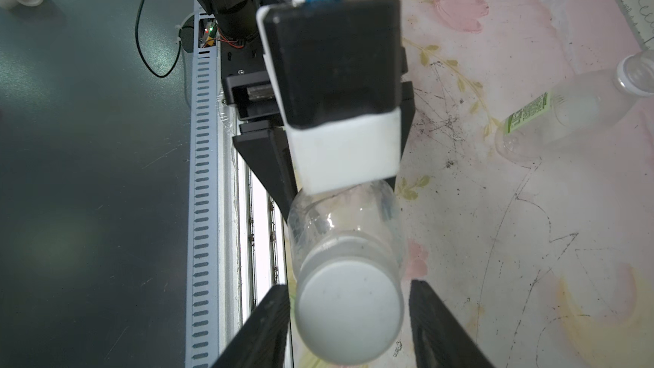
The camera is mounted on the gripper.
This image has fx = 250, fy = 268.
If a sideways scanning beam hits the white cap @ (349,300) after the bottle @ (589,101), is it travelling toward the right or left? left
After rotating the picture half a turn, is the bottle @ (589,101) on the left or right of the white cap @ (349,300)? left
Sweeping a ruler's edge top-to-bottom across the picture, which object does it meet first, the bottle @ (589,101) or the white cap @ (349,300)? the bottle
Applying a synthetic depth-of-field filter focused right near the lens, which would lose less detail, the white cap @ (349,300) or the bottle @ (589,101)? the white cap
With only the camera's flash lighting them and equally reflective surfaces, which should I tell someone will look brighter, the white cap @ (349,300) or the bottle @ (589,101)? the white cap
